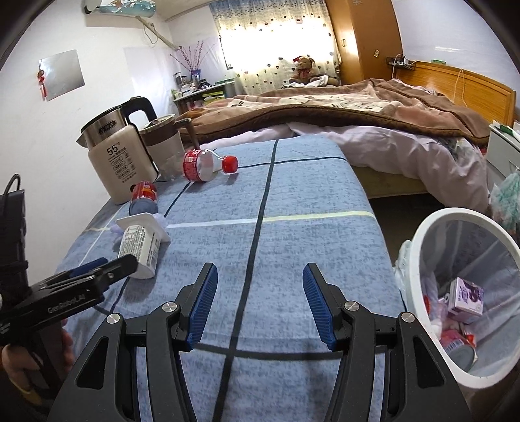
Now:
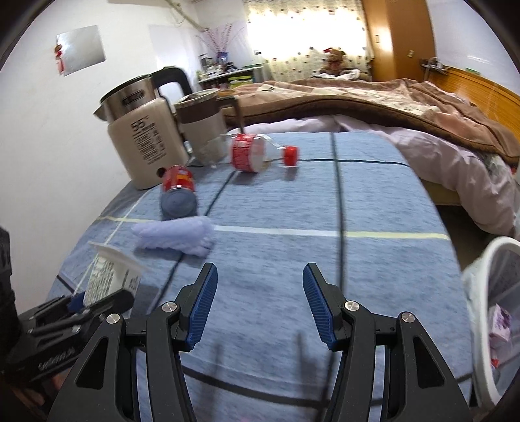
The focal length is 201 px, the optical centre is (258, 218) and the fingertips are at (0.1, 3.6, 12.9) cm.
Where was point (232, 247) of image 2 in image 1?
[178, 238]
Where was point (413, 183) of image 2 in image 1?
[342, 172]
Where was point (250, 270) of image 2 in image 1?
[188, 252]
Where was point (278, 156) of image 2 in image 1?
[222, 165]
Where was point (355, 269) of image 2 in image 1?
[265, 245]
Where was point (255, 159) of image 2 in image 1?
[205, 171]
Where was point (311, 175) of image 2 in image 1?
[248, 177]
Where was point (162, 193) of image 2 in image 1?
[130, 203]
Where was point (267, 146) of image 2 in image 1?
[214, 159]
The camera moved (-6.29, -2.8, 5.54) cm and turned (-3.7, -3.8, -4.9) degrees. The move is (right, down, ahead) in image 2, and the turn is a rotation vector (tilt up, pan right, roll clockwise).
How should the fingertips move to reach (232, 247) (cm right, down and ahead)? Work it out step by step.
In image 1: (178, 238)
Lens distortion: too large to triangulate
Depth by eye ≈ 20.0 cm
Right of the camera = (x − centre x) × depth / focal length = (232 − 258) × 20.0 / 201 = -2.6 cm
Down from the camera = (y − centre y) × depth / focal length = (247 − 218) × 20.0 / 201 = 2.9 cm
From the fingertips = (right, down, depth) − fingertips = (-2.6, 2.9, 20.0) − (0.1, 3.6, 12.9) = (-2.7, -0.7, 7.1) cm
Between the fingers? no
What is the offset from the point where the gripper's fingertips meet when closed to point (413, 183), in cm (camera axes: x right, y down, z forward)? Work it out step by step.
In image 1: (342, 172)
Lens distortion: too large to triangulate
Depth by eye ≈ 21.7 cm
Right of the camera ≈ 21.7 cm
Down from the camera ≈ -5.0 cm
From the fingertips = (right, down, depth) − fingertips = (21.7, -5.0, 21.7) − (0.1, 3.6, 12.9) = (21.6, -8.6, 8.8) cm
Between the fingers? no
